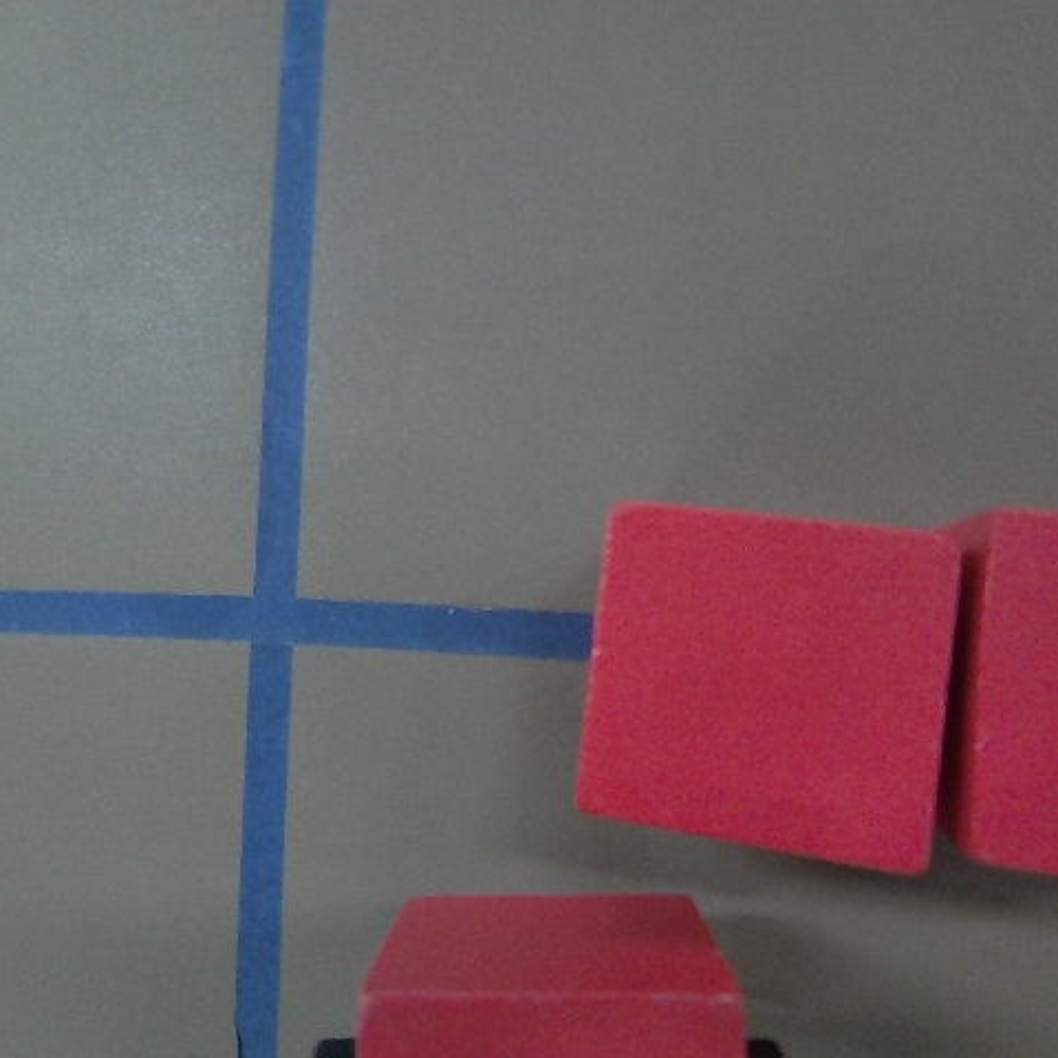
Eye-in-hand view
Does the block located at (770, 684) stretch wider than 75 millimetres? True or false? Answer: false
